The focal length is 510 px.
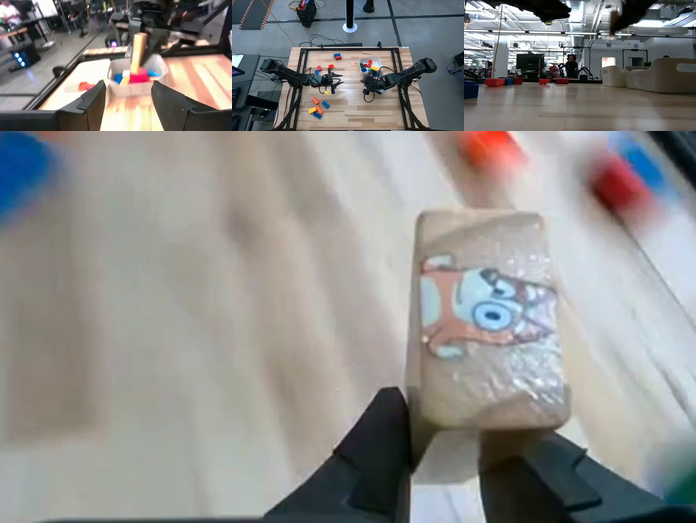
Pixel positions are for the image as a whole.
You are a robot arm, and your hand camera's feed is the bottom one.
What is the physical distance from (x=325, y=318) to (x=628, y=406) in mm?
204

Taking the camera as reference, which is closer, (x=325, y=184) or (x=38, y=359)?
(x=38, y=359)

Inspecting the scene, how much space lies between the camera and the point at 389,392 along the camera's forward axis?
106 millimetres

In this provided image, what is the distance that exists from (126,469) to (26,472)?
4.7cm

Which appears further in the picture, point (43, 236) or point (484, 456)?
point (43, 236)

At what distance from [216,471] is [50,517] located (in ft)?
0.25

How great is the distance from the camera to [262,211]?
364 mm

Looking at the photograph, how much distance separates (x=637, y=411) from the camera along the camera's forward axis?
0.31 meters

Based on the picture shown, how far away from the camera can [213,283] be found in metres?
0.33

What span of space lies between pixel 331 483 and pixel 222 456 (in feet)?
0.73

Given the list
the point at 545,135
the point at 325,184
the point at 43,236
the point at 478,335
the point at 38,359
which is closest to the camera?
the point at 478,335

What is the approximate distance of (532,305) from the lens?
0.236ft

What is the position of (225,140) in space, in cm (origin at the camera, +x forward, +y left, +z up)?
(39.6, 9.2, 14.2)

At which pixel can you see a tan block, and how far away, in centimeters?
[491,320], 7.2 centimeters

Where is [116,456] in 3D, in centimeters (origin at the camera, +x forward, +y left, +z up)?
(27.2, 11.8, -6.7)

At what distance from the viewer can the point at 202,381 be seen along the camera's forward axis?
0.30 metres

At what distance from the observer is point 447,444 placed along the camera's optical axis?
7.5 cm

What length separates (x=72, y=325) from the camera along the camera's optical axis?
307 millimetres
